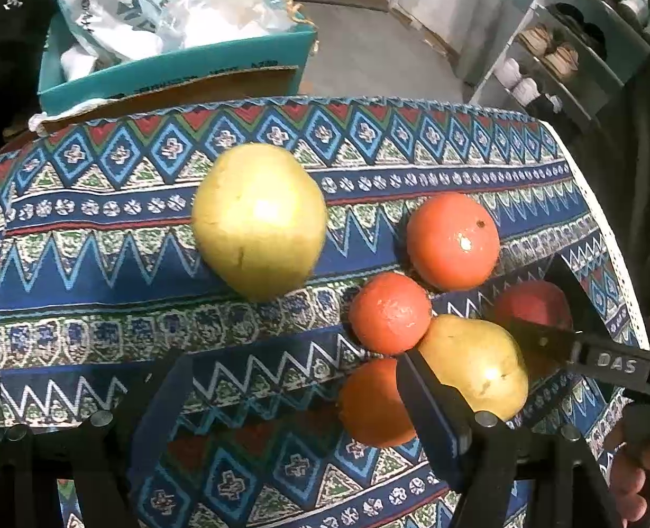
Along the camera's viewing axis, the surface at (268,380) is 0.163 metres out.
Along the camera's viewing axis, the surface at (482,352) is 0.147 metres out.
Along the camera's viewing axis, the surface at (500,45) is 0.935 metres out.
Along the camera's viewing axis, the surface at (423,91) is 1.014 metres out.
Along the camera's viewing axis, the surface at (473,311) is 0.226 metres out.
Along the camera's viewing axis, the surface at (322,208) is 0.155 metres out.
